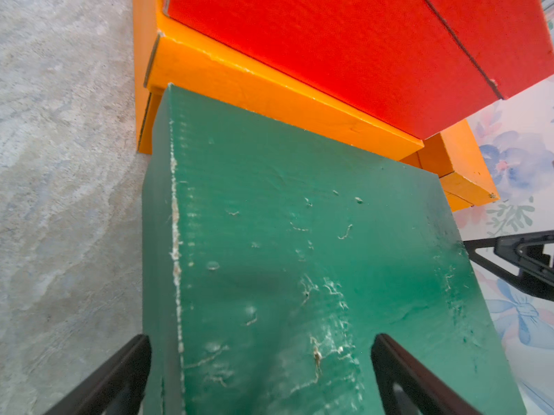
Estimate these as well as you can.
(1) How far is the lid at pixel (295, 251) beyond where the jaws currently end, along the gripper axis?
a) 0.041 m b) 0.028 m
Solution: a) 0.041 m
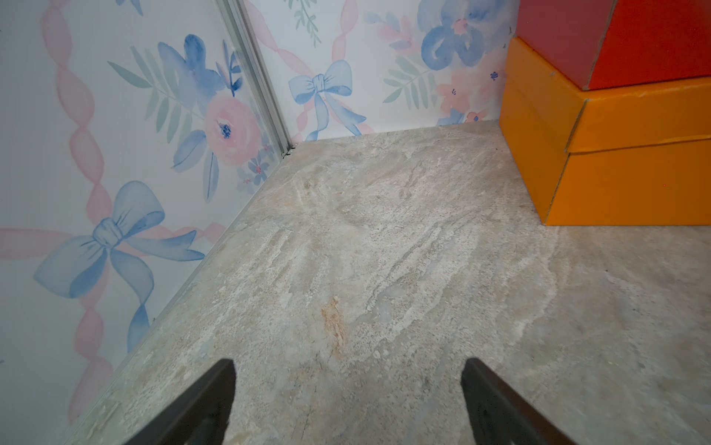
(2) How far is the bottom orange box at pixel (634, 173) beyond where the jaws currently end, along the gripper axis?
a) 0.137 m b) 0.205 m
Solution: a) 0.137 m
